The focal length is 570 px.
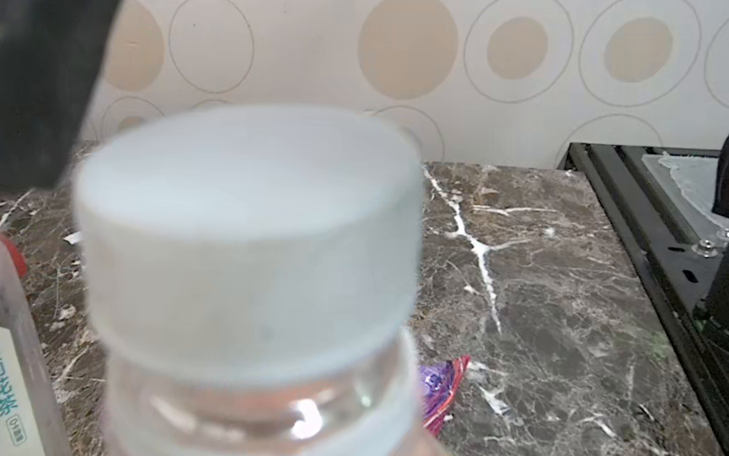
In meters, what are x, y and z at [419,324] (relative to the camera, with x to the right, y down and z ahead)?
(0.033, 0.061, 0.387)

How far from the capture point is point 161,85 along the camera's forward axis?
0.677 metres

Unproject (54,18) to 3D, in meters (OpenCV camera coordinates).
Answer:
(-0.033, -0.021, 0.057)

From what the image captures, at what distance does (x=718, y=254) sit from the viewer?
466 millimetres

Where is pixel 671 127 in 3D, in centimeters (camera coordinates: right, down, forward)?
(31.2, -9.6, 66.5)

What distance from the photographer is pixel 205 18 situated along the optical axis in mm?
639

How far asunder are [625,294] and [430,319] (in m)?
0.143

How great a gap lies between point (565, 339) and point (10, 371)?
32.4 centimetres

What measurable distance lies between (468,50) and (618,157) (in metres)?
0.183

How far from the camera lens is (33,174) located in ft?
0.186

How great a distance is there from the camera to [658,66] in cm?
63.9

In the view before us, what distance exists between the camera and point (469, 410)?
32.4 cm

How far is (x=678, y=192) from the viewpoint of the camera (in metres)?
0.559

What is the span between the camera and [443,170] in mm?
601

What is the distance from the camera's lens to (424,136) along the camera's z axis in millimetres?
681
